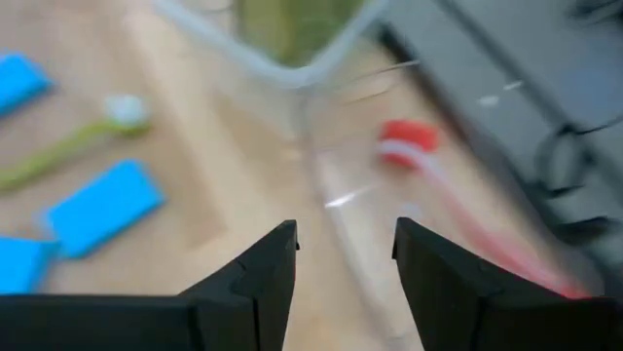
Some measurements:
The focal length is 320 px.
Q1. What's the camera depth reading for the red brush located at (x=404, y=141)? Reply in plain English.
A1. Depth: 35.5 cm.

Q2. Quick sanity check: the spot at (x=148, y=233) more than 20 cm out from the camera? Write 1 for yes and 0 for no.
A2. 1

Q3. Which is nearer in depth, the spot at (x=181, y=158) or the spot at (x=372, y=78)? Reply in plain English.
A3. That would be the spot at (x=181, y=158).

